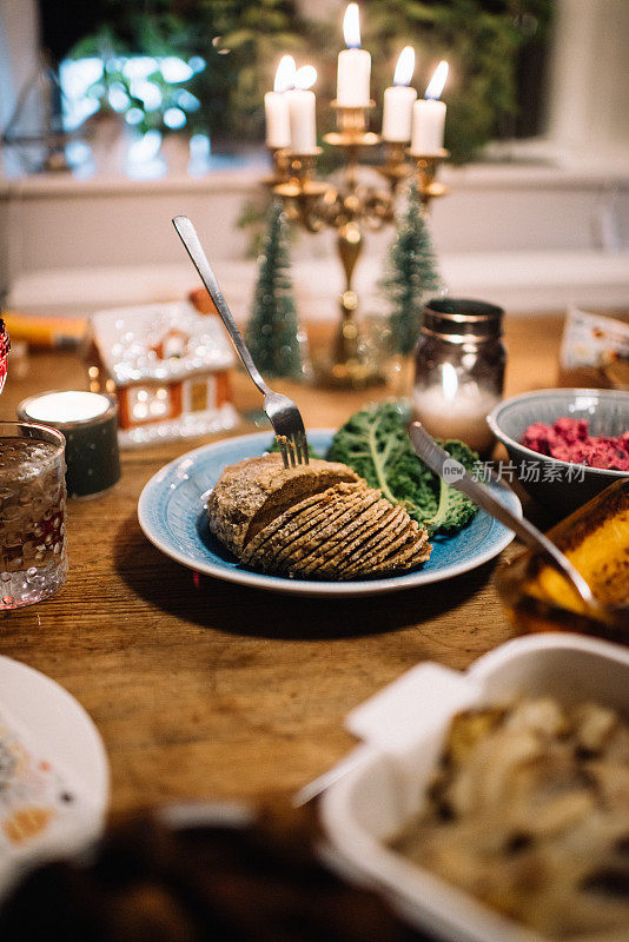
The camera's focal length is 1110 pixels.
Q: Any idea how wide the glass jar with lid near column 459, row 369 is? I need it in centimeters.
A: Roughly 7.2 cm.
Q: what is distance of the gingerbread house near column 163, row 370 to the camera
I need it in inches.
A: That's 37.4 in.
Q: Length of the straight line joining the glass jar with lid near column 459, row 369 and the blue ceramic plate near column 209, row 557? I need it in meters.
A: They're about 0.289 m apart.
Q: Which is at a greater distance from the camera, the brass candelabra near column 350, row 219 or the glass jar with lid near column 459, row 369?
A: The brass candelabra is further away.
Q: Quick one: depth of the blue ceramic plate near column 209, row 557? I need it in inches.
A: 29.5 in.
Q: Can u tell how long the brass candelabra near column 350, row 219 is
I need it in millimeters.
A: Somewhere around 274 mm.
